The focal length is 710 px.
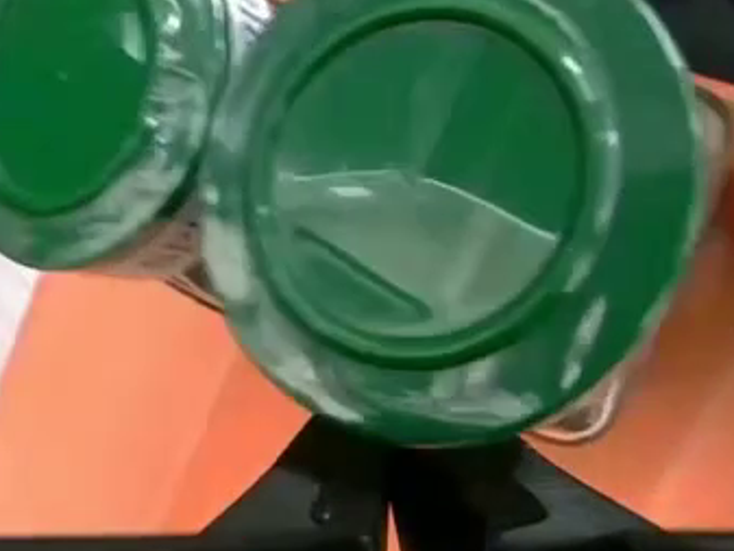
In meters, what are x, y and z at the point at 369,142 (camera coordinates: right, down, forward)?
(0.000, -0.012, 0.067)

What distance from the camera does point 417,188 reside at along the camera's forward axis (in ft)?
0.216

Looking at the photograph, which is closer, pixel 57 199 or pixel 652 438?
pixel 57 199

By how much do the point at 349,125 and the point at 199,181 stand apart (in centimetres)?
1.7

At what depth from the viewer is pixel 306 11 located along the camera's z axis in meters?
0.068

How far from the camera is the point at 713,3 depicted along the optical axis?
4.99 inches

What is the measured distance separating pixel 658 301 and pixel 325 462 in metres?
0.035

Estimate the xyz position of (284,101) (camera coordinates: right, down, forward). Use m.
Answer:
(-0.008, -0.017, 0.068)

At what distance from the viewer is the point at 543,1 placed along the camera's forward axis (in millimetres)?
64

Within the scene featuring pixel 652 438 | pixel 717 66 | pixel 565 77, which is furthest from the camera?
pixel 652 438

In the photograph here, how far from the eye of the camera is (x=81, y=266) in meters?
0.077

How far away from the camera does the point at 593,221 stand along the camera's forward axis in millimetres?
63

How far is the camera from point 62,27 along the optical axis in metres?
0.079

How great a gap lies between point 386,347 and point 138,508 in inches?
6.34

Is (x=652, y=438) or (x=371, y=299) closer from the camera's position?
(x=371, y=299)

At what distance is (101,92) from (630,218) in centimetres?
5.6

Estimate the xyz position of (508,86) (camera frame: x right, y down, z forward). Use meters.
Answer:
(0.013, -0.017, 0.064)

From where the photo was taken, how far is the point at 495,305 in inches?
2.51

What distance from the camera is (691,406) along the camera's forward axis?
140mm

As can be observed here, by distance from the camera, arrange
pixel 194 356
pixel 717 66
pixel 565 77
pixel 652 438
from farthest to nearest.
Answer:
pixel 194 356 → pixel 652 438 → pixel 717 66 → pixel 565 77

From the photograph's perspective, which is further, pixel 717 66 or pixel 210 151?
pixel 717 66

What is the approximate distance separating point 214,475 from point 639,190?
16.2cm
